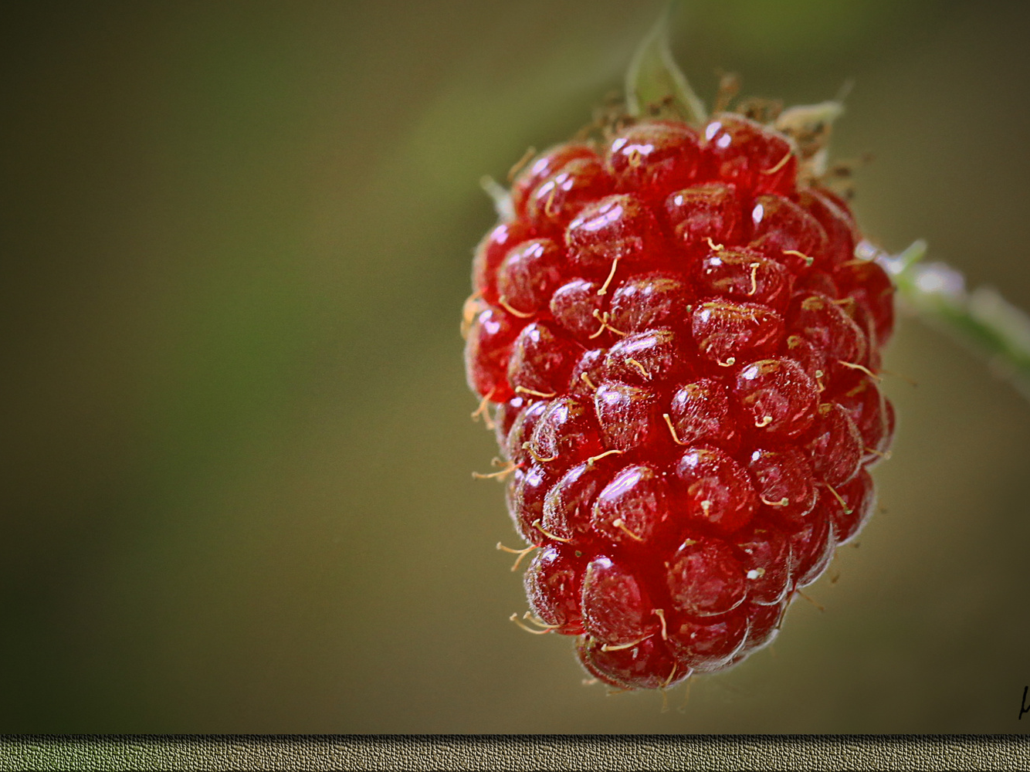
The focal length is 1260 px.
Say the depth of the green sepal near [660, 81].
around 0.056 m
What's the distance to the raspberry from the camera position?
around 0.046 m
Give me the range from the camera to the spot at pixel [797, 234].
around 0.049 m
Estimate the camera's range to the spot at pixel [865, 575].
around 0.063 m
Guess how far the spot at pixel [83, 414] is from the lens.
around 0.060 m
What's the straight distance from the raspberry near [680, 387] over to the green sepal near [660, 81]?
around 0.016 m
